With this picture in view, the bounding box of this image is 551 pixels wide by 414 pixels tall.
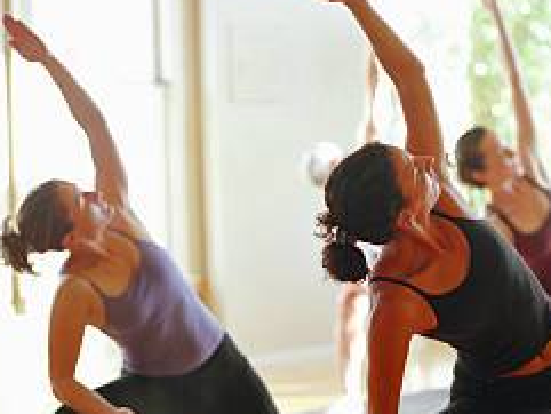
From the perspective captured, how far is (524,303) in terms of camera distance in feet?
13.0

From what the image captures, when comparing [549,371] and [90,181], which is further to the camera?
[90,181]

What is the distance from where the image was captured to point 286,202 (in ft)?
31.3

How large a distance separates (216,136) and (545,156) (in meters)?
1.81

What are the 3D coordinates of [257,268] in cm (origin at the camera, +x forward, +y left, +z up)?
(944, 8, -27)

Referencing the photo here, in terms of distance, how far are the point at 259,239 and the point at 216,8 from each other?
1017mm

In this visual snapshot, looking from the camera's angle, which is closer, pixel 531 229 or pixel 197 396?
pixel 197 396

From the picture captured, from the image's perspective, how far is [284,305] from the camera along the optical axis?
377 inches

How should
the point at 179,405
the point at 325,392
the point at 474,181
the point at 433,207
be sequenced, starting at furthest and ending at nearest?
the point at 325,392
the point at 474,181
the point at 179,405
the point at 433,207

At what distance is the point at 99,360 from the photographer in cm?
893

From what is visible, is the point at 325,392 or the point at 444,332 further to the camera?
the point at 325,392

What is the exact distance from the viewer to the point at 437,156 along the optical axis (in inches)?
162

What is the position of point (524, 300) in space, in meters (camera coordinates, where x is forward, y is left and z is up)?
(3.98, -0.46, -0.17)

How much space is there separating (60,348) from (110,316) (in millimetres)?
231

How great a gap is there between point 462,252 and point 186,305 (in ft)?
4.55

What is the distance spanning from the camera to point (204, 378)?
5.13m

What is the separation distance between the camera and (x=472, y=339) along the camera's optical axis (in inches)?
155

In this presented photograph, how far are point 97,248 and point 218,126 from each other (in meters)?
4.39

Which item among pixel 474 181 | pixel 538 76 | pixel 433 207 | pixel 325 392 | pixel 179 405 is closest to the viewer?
pixel 433 207

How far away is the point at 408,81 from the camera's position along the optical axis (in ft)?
13.6

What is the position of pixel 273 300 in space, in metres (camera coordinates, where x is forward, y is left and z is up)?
(9.52, 0.01, -0.41)

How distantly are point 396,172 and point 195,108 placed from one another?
560 cm

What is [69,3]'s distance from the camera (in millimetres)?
8824
